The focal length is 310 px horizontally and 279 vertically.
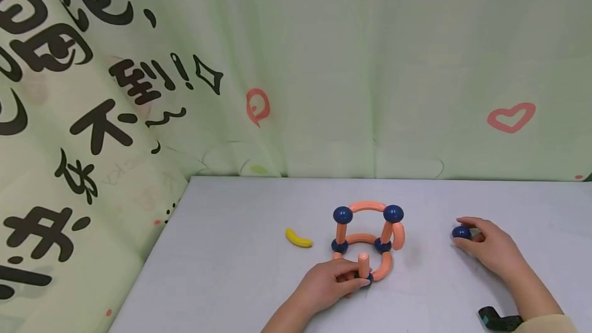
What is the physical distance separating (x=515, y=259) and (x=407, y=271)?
183mm

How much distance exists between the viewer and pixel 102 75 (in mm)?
576

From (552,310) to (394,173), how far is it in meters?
0.395

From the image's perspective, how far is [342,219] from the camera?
1.737 feet

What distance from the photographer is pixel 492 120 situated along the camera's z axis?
1.933ft

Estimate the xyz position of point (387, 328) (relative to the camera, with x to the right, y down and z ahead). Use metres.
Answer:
(0.155, 0.305, 0.509)

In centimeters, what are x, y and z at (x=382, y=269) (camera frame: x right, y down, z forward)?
(16.4, 21.6, 56.8)

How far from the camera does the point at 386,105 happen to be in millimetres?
599

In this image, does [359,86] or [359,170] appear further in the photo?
[359,170]

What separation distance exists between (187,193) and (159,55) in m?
0.367

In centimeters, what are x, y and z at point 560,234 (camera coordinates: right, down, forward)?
(52.2, 14.9, 56.9)

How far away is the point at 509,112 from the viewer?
56.9cm

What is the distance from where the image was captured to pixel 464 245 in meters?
0.569

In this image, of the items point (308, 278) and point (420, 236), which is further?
point (420, 236)

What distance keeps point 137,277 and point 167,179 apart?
0.791 feet

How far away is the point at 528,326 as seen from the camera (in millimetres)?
424

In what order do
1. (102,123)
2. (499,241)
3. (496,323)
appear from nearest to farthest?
1. (496,323)
2. (499,241)
3. (102,123)

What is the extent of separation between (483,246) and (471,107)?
291 millimetres

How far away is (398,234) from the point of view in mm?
509

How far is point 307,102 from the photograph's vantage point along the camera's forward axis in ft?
2.070

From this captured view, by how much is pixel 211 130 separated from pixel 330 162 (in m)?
0.294

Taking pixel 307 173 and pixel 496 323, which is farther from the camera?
pixel 307 173

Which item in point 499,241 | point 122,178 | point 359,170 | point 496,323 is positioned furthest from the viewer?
point 359,170
